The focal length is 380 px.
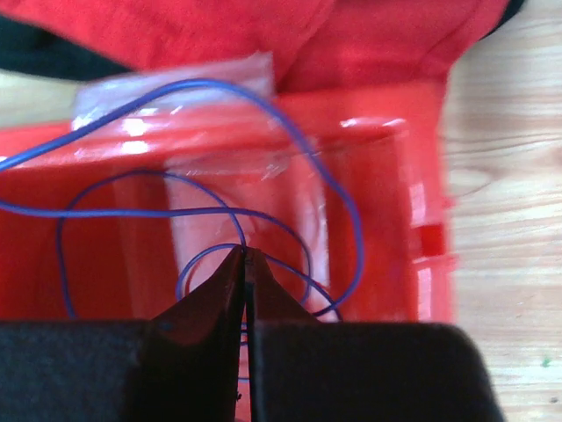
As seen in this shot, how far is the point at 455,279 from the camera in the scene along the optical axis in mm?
166

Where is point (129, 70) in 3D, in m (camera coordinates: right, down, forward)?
(-0.056, -0.052, 0.137)

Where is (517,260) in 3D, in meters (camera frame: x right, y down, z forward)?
(0.101, 0.021, 0.165)

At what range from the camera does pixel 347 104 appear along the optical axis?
8.2 centimetres

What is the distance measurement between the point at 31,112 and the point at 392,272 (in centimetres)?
16.3

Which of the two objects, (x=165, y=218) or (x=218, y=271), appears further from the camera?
(x=165, y=218)

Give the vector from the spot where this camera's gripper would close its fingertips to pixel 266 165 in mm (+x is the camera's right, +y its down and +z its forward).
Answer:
(7, -37, 8)

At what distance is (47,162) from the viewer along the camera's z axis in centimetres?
8.3

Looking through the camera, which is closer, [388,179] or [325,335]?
[325,335]

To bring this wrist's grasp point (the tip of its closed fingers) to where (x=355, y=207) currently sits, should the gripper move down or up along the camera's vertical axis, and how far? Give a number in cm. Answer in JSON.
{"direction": "up", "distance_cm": 2.0}

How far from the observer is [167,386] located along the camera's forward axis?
0.044 meters

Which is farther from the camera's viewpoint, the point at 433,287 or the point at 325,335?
the point at 433,287

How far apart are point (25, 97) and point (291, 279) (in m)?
0.141

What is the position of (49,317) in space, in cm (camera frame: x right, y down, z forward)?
(-6.9, 3.2, 10.9)

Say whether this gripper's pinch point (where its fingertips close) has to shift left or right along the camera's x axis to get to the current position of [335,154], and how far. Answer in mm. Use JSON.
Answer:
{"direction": "right", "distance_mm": 35}

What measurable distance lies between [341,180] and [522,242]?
83 millimetres

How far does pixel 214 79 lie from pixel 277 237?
91 mm

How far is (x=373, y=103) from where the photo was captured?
8.2 centimetres

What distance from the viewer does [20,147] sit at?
8.3 centimetres

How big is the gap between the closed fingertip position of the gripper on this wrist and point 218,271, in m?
0.033

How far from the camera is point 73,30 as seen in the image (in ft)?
0.394

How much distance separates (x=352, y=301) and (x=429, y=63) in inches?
3.82

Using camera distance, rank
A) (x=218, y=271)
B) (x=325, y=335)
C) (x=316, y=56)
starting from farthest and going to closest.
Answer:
1. (x=316, y=56)
2. (x=218, y=271)
3. (x=325, y=335)

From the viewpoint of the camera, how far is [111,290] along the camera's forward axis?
14.7 cm

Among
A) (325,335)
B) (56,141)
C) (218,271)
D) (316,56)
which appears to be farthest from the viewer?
(316,56)

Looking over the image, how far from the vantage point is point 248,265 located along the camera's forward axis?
0.123 meters
